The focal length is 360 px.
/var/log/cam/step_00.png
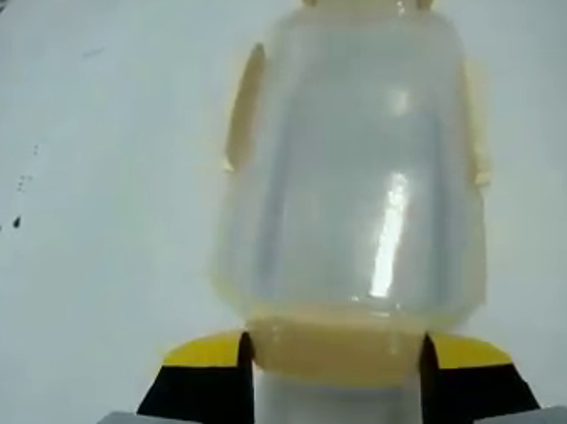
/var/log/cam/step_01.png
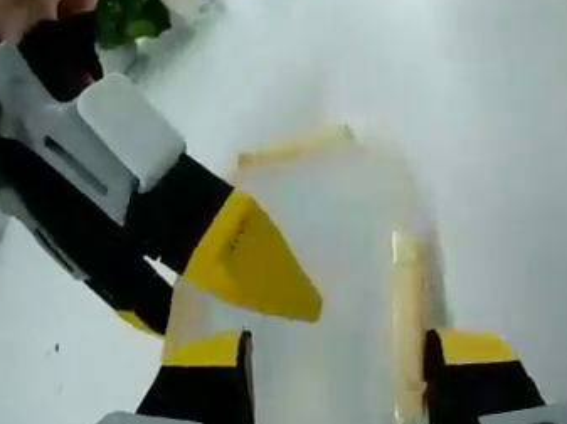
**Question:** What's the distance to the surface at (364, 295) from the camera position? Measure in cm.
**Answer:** 19.8 centimetres

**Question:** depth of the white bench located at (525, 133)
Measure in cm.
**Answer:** 18.1 centimetres

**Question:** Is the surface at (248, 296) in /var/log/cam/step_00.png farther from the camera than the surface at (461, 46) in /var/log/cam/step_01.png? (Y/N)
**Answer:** N

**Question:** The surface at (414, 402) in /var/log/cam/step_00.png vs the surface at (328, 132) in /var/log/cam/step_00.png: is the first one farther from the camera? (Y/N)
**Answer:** N

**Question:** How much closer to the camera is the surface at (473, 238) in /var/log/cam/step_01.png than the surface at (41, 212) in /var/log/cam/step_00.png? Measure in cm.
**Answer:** 10.0 centimetres

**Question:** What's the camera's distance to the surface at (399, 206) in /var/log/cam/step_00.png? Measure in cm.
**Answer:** 19.3 centimetres

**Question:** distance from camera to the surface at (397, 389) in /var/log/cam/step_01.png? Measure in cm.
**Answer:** 16.2 centimetres

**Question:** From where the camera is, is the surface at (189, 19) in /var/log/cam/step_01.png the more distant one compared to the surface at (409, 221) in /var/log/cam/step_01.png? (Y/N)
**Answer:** Y

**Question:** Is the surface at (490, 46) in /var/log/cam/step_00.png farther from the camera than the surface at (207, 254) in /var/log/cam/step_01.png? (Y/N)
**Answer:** Y

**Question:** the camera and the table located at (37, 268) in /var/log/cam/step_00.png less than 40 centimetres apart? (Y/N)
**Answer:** Y

